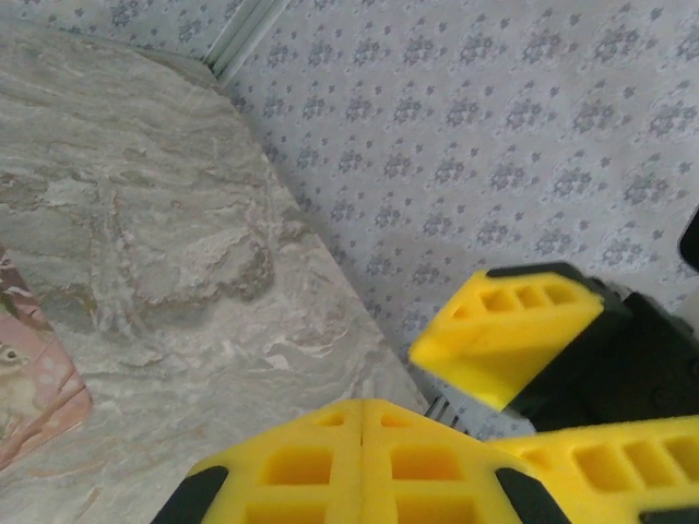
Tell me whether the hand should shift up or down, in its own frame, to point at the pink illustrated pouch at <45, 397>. down
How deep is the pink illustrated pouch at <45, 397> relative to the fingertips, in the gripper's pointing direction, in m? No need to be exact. 0.13 metres
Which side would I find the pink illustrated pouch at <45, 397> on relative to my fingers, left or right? left
